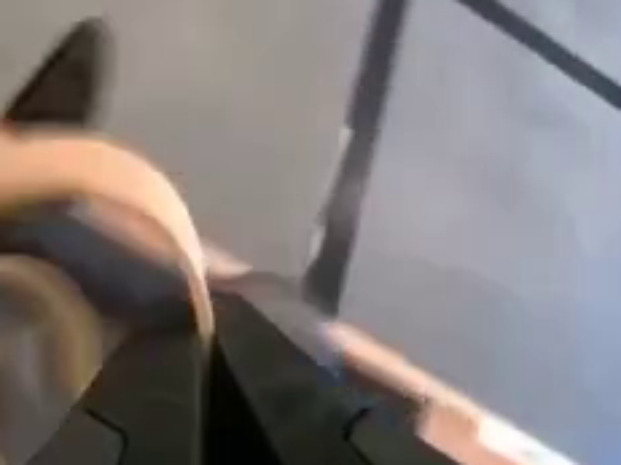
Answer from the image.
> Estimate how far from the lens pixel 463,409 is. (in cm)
approx. 42 cm
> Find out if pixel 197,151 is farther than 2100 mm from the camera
no
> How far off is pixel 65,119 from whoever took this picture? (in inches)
approx. 12 in
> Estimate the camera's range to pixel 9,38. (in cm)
approx. 129 cm
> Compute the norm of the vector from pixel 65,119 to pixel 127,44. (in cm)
approx. 116 cm
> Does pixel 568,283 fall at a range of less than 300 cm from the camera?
yes
